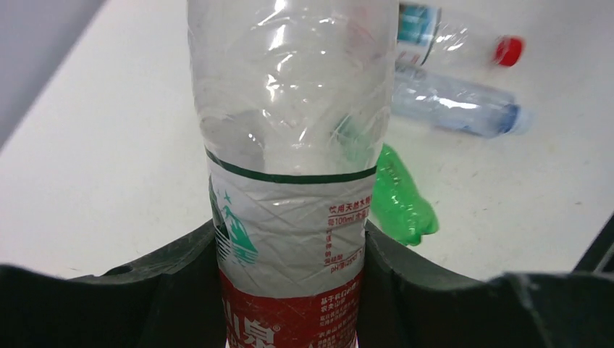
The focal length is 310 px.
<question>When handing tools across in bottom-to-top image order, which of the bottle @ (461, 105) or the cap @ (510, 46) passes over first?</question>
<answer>the bottle</answer>
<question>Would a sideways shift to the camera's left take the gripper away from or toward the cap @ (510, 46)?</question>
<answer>away from</answer>
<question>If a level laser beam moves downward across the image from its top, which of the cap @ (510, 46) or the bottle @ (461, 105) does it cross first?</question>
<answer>the cap</answer>
